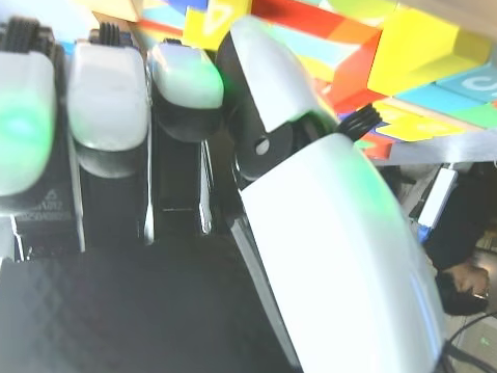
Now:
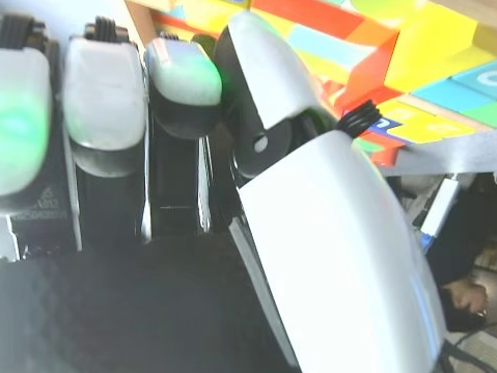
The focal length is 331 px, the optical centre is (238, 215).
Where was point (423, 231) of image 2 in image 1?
[421, 222]
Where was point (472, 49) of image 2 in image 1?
[453, 57]
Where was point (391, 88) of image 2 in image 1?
[375, 92]
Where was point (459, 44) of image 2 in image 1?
[440, 47]
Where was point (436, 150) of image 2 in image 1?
[429, 144]
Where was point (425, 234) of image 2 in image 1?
[423, 225]
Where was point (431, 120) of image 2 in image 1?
[418, 120]
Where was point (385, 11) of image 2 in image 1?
[365, 11]
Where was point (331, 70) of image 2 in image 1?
[316, 68]
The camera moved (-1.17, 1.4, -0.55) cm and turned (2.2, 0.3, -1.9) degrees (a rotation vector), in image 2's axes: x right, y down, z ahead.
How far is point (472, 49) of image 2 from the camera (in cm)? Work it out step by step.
In image 1: (453, 57)
Lens distortion: too large to triangulate
Depth ~ 12.0 cm
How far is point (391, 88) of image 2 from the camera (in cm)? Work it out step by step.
In image 1: (375, 92)
Lens distortion: small
With the camera's turn undone = (375, 92) rotated by (-2.2, -0.3, 1.9) degrees = (375, 111)
Shift in y = 111 - 88 = 23 px
Pixels from centre = 111 - 215 = -104 px
Depth = (focal length * move down - pixels from centre * move ahead) / shift = (331 * 1.4 - (-104) * (-0.55)) / 23 = (463.4 - 57.2) / 23 = 406.2 / 23 = 17.7 cm
